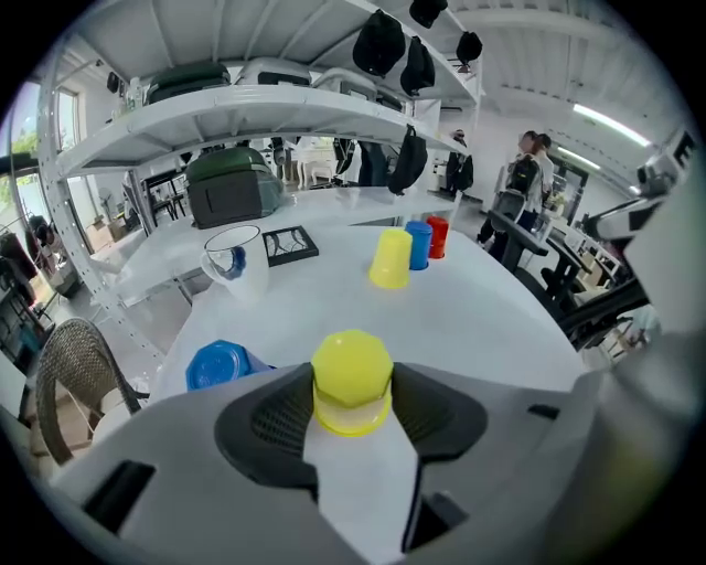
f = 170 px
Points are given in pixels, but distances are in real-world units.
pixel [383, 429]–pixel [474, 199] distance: 5277 mm
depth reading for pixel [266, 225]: 470 mm
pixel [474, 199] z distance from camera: 3565 mm
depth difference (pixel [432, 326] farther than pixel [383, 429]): 90 mm
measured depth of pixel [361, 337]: 99 mm
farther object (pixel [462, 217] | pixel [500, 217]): Pixel [462, 217]
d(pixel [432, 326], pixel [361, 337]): 153 mm
